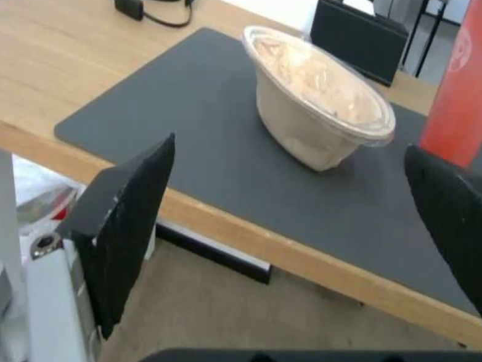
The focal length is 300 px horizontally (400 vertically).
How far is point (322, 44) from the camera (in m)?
0.67
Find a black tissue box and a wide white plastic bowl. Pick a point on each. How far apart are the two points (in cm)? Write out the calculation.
Black tissue box: at (369, 42), depth ≈ 63.8 cm
Wide white plastic bowl: at (309, 131), depth ≈ 28.7 cm
Difference in the image plane ≈ 24.4 cm
Depth difference = 63.8 − 28.7 = 35.1 cm
Straight-line distance = √(difference in the image plane² + depth difference²) = √(24.4² + 35.1²) = 42.7 cm
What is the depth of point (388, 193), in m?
0.33
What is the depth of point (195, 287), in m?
1.09
